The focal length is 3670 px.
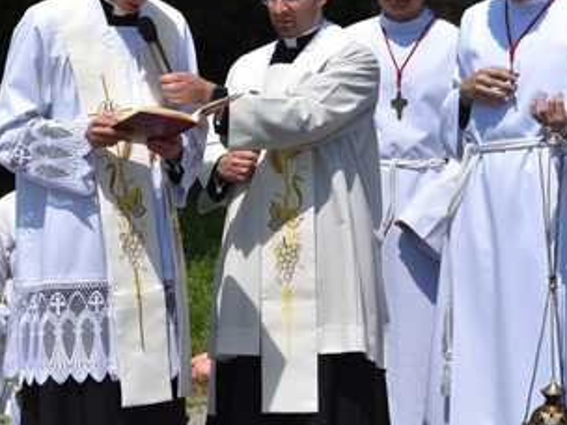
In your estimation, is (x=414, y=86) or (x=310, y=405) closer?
(x=310, y=405)

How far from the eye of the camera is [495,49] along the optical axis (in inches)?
505

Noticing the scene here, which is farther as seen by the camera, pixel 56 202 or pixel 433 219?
pixel 433 219

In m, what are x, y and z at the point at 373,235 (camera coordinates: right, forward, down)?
(0.30, 12.11, 0.08)

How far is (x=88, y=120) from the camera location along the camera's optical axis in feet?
37.4

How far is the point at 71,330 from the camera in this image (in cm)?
1146

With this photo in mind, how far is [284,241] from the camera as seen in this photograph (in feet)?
39.1

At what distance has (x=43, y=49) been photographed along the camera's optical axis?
11538 mm

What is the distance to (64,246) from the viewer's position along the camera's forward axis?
1151 centimetres

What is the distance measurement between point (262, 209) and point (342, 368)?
582 mm

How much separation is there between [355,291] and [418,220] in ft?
6.14

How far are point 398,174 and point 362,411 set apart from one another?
2.36m

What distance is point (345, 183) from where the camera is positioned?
39.4ft

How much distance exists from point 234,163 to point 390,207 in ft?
7.25

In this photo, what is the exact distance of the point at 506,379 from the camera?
12590mm

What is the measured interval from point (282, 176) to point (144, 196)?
0.53 meters

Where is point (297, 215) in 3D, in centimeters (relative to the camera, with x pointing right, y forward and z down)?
(5, 1193, 1)

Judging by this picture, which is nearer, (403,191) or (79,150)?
(79,150)

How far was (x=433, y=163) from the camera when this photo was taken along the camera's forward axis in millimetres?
14094

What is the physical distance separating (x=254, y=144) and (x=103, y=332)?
2.53 feet

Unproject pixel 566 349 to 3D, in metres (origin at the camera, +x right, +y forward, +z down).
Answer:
(0.96, 12.48, 0.47)
